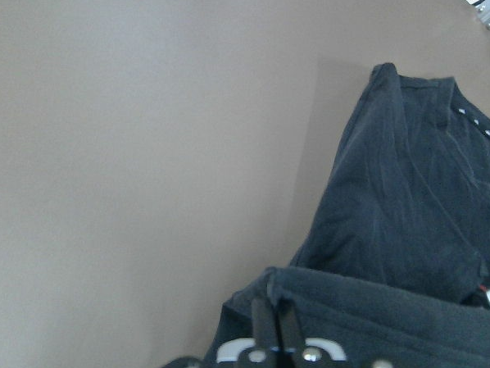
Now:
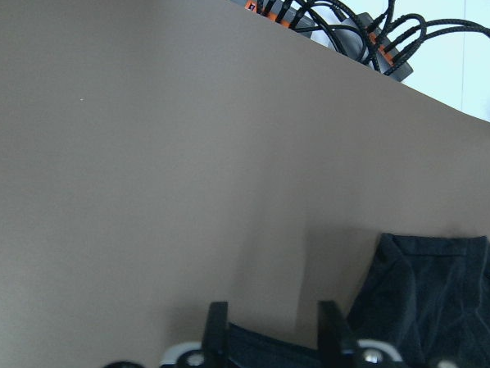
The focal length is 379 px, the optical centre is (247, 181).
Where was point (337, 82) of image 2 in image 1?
out of view
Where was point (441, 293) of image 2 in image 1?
[418, 111]
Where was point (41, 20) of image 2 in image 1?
out of view
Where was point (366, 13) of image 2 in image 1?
out of view
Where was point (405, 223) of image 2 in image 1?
[393, 64]
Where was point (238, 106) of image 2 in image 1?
out of view
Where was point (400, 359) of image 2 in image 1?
on the gripper
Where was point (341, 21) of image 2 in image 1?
out of view
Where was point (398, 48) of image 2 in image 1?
out of view
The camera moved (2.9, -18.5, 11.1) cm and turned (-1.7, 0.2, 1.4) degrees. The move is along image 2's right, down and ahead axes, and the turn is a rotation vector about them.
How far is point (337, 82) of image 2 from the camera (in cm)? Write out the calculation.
Same point in image 1: out of view, so can't triangulate
Depth by eye ≈ 33.9 cm
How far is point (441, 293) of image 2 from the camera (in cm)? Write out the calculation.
Same point in image 1: (418, 111)
Lens distortion: small
Corrected for the turn = (418, 111) rotated by (1.7, -0.2, -1.4) degrees = (416, 95)
Shift in y = 95 − 293 = -198 px
Pixels from centre = 95 − 181 = -86 px
Depth = (focal length × move down − pixels from centre × move ahead) ÷ shift = (379 × (-18.5) − (-86) × 11.1) ÷ (-198) = (-7011.5 − (-954.6)) ÷ (-198) = -6056.9 ÷ (-198) = 30.6 cm
